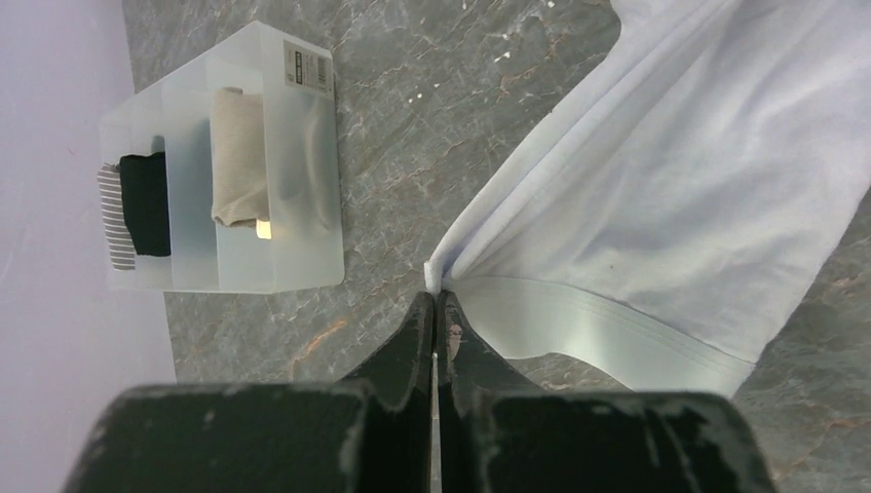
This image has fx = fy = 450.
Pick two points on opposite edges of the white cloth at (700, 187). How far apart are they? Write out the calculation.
Physical size ≈ 11.5 cm
Edge pixels: (568, 94), (817, 271)
Apparent size = sqrt((817 - 568)^2 + (271 - 94)^2) = 305 px
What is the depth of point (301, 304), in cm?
34.6
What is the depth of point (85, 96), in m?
0.528
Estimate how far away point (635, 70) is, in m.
0.164
